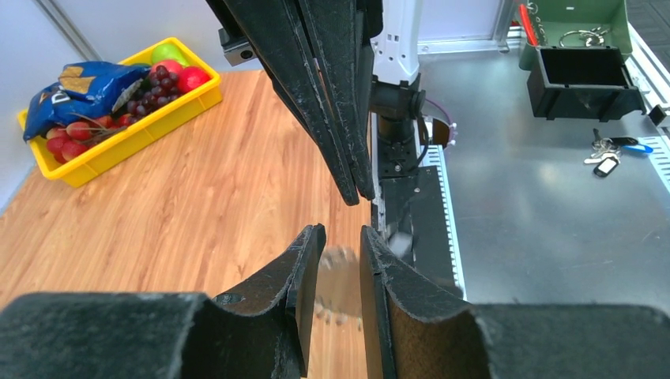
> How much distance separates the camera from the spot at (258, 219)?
Approx. 23.0in
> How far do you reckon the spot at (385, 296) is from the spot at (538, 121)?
Approx. 27.0in
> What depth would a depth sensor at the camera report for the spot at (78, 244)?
Approx. 23.3in
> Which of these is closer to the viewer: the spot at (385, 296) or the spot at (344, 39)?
The spot at (385, 296)
